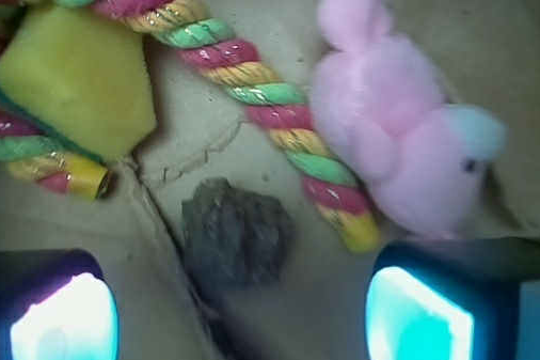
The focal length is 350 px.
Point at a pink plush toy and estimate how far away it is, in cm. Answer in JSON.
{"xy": [421, 151], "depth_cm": 9.5}
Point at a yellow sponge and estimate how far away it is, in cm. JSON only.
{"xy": [72, 69], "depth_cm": 9.7}
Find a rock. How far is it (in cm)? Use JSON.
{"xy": [238, 231], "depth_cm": 12.1}
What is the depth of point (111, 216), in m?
0.13
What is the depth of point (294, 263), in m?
0.13
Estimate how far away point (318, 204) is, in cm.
12.5
